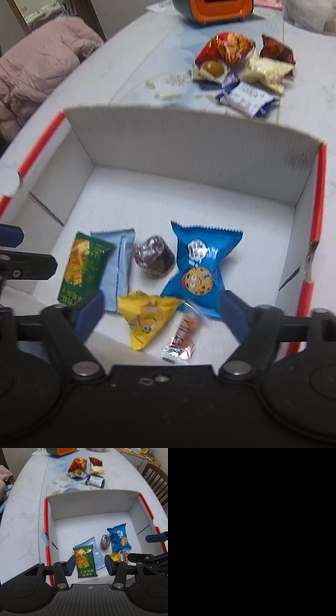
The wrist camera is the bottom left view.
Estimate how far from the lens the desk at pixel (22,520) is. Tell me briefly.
Looks like 30.5cm.

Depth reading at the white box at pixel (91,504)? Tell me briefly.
Roughly 28.0cm.

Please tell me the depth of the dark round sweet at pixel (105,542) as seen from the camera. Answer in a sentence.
I'd estimate 26.1cm.

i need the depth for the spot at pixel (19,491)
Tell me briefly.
Around 36.3cm.

